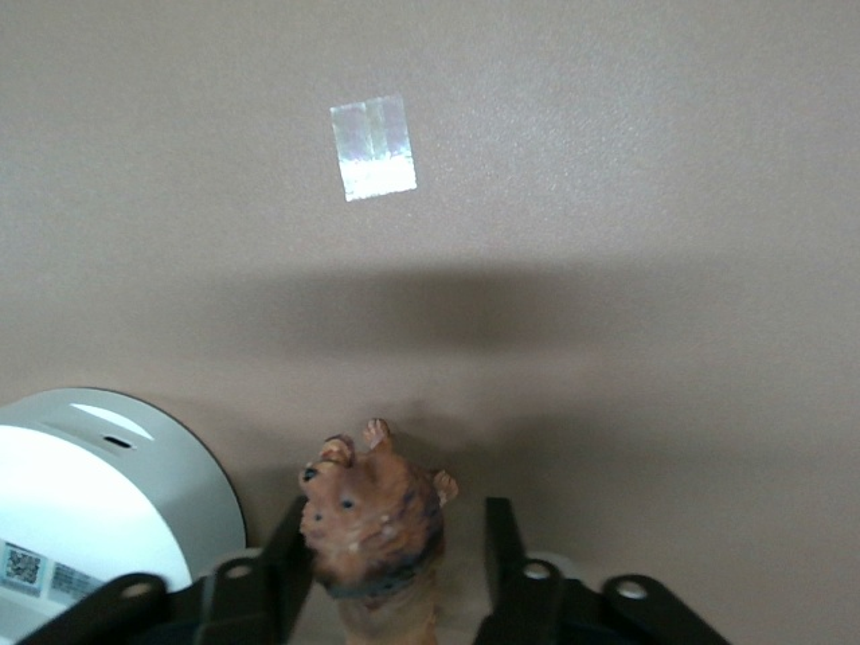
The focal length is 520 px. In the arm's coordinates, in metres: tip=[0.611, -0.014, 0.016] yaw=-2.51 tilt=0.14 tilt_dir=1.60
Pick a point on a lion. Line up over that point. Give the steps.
Lion: at (372, 516)
Where the gripper would land: (401, 525)
Offset right in the picture ≈ 0.001 m
Offset up in the picture ≈ 0.028 m
Picture right, in the arm's axes = (cos(yaw), sin(yaw)) = (cos(-2.51), sin(-2.51)) = (-0.807, -0.590)
Picture up, in the arm's axes = (-sin(yaw), cos(yaw)) = (0.590, -0.807)
Move = offset right × picture right + offset up × picture up = 0.001 × (-0.807, -0.590) + 0.028 × (0.590, -0.807) = (0.016, -0.023) m
Target = tip + move = (0.611, -0.014) + (0.016, -0.023) = (0.627, -0.037) m
Distance to move = √(0.016² + (-0.023)²) = 0.028 m
Lined up before the move (within 0.02 m)? 0.028 ≥ 0.02, so no
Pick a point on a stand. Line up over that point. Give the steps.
Stand: at (109, 497)
Where the gripper would land: (401, 525)
Offset right in the picture ≈ -0.087 m
Offset up in the picture ≈ 0.013 m
Picture right, in the arm's axes = (cos(yaw), sin(yaw)) = (cos(-2.51), sin(-2.51)) = (-0.807, -0.590)
Picture up, in the arm's axes = (-sin(yaw), cos(yaw)) = (0.590, -0.807)
Move = offset right × picture right + offset up × picture up = -0.087 × (-0.807, -0.590) + 0.013 × (0.590, -0.807) = (0.078, 0.041) m
Target = tip + move = (0.611, -0.014) + (0.078, 0.041) = (0.689, 0.027) m
Distance to move = √(0.078² + 0.041²) = 0.088 m
Lined up before the move (within 0.02 m)? 0.088 ≥ 0.02, so no
